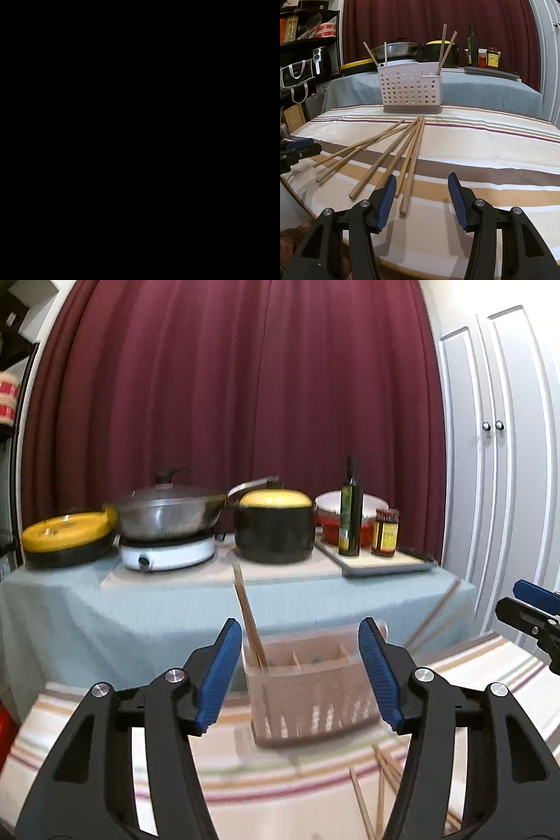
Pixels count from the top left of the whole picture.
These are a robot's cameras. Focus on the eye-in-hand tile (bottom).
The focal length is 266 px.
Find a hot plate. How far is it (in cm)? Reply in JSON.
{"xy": [178, 555], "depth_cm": 53.9}
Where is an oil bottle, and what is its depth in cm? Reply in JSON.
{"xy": [351, 508], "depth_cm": 65.5}
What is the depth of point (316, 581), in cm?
60.3
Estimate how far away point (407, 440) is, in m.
0.936
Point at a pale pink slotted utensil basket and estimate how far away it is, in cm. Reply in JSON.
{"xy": [309, 694], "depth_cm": 26.4}
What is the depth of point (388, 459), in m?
1.016
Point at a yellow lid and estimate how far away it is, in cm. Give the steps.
Location: (275, 499)
Endpoints: (242, 498), (309, 498)
Span in the image = 309 - 242 = 67 px
True span ≈ 17.0 cm
Distance from the camera = focal length · true span / span in the image = 266 · 17.0 / 67 = 67.5 cm
